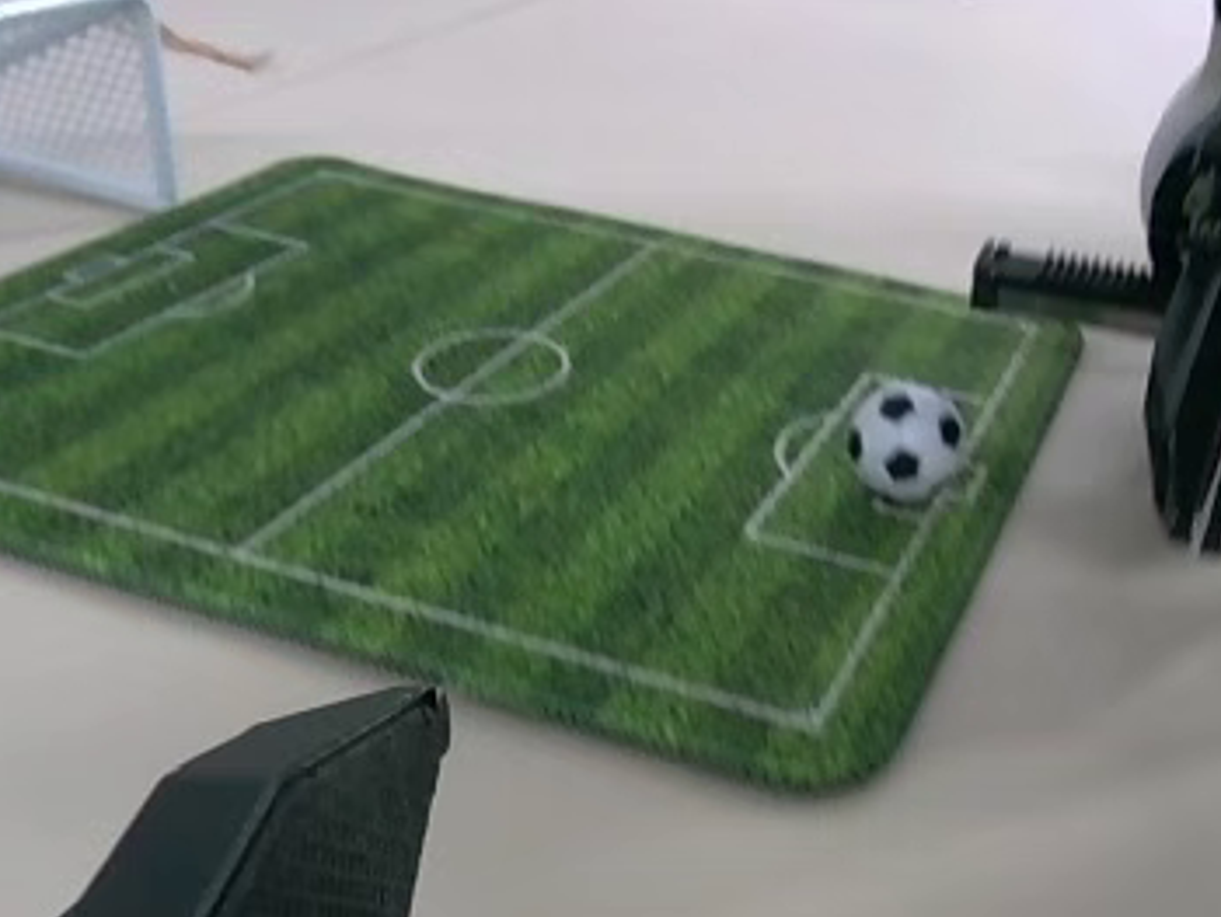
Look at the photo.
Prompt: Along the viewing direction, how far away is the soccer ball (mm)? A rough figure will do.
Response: 263

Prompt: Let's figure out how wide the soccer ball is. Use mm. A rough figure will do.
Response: 23

